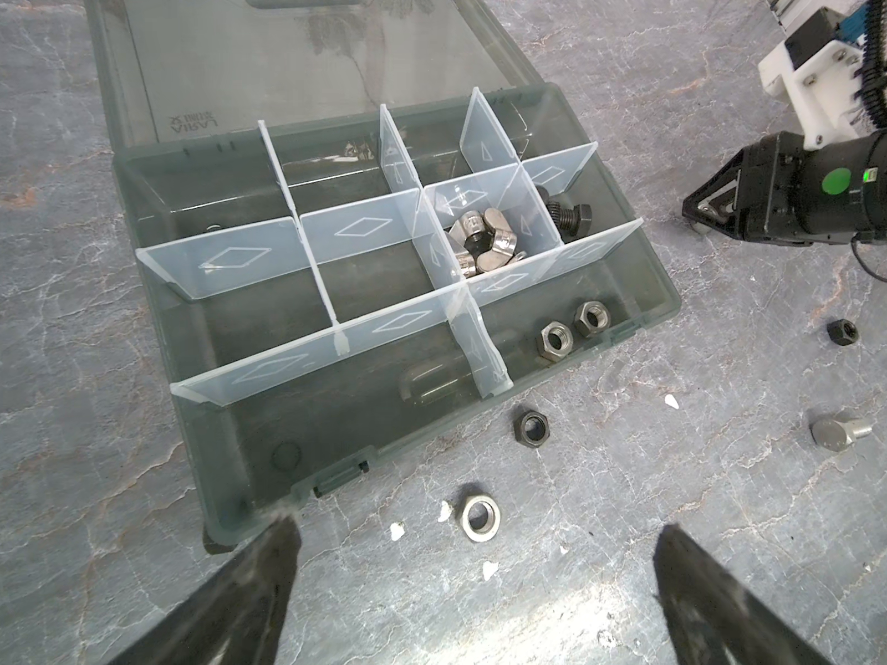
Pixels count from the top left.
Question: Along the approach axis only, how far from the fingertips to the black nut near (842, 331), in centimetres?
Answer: 24.5 centimetres or so.

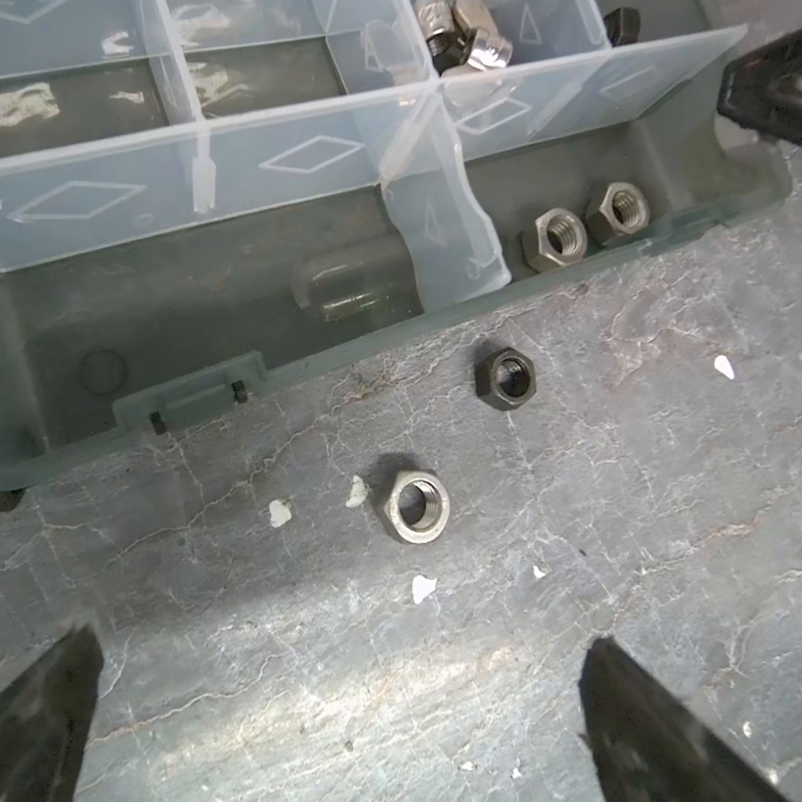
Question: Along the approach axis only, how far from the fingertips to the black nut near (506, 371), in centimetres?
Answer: 12.4 centimetres or so.

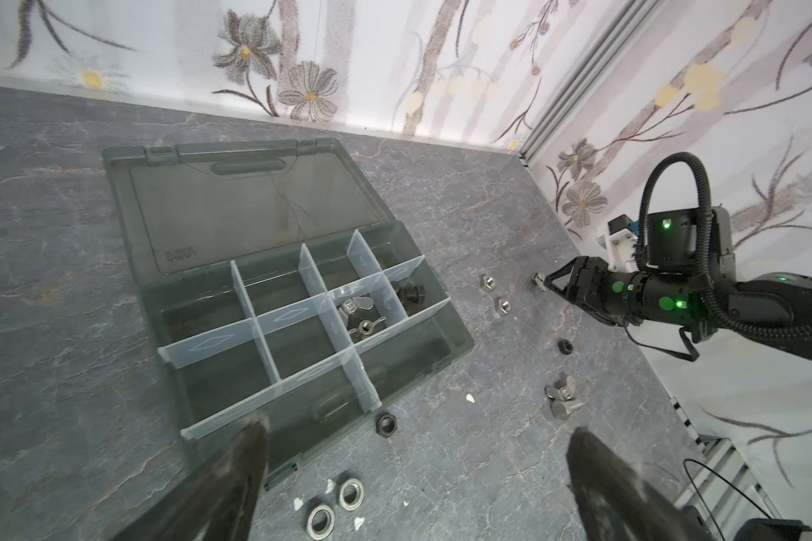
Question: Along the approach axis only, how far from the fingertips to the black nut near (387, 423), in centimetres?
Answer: 16.8 centimetres or so.

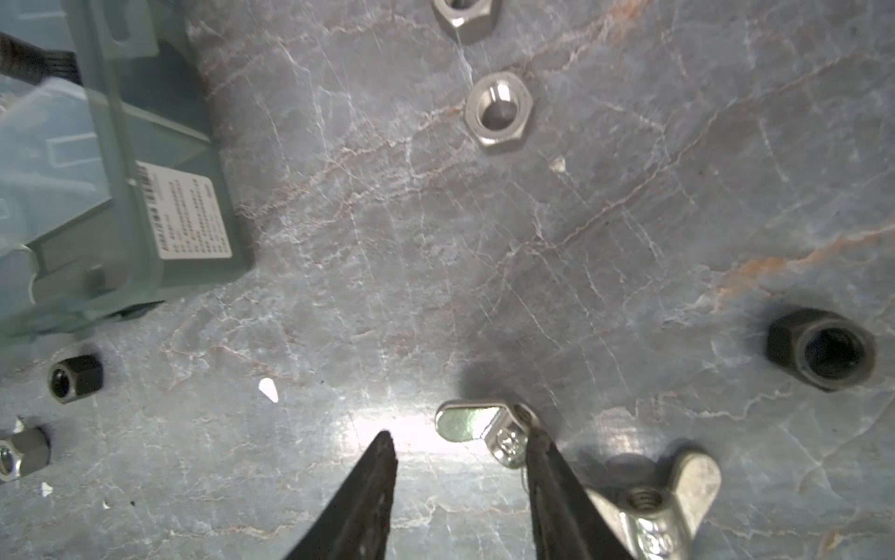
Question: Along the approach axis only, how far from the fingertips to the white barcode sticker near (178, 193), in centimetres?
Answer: 6.3 centimetres or so.

